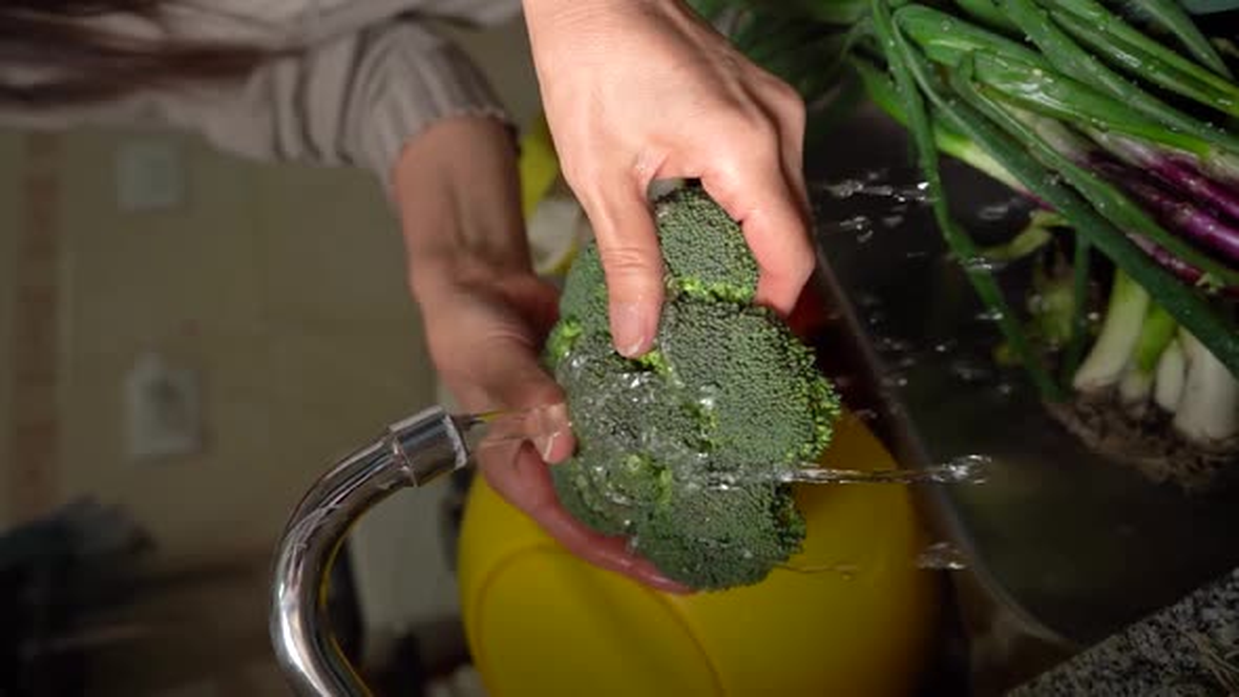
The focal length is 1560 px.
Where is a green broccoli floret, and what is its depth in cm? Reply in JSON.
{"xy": [689, 410], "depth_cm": 59.0}
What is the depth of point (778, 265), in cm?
58.3
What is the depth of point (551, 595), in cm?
67.5
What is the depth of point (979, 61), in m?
0.65
